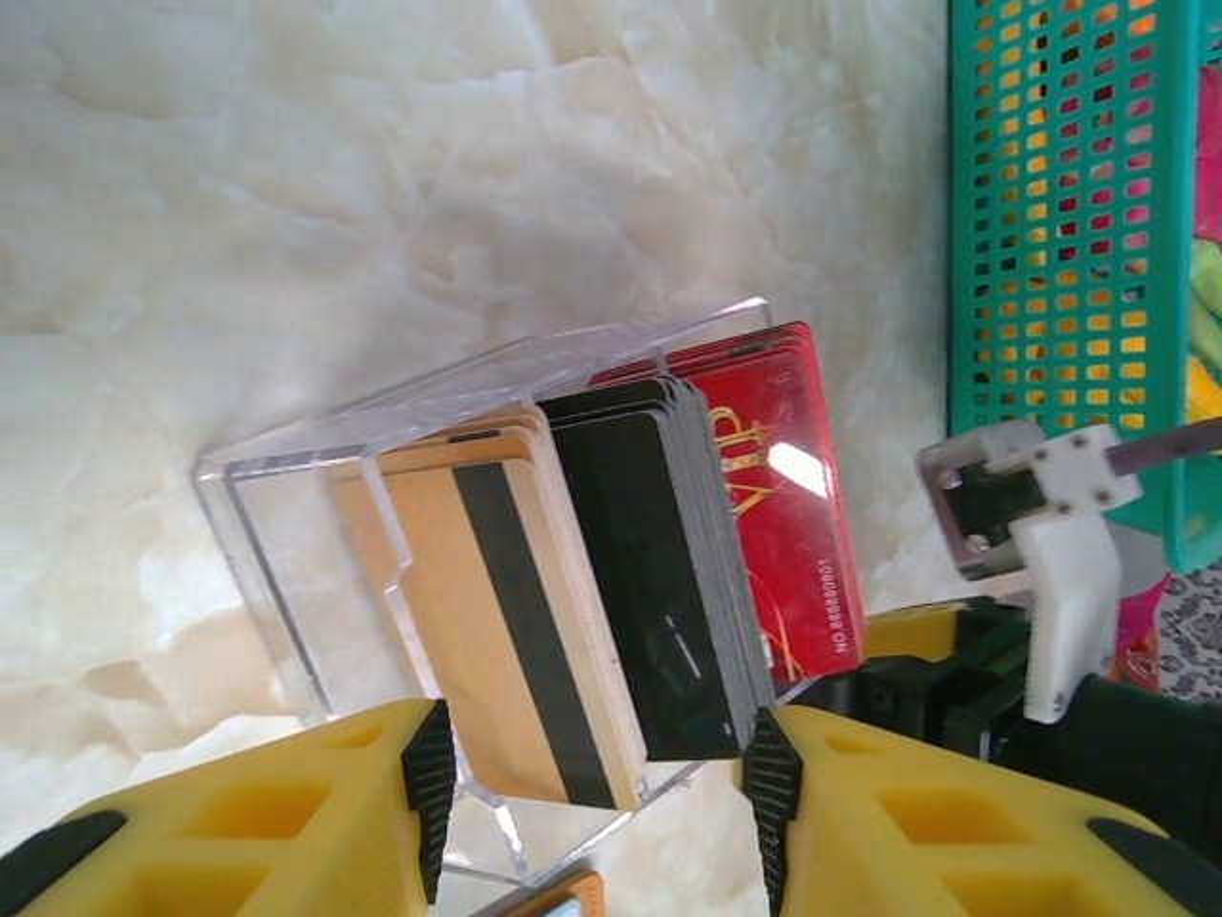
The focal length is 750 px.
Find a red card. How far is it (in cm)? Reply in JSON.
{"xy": [757, 377], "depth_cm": 17.4}
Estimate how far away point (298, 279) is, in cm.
16.8
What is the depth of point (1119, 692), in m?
0.196
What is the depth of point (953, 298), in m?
0.382
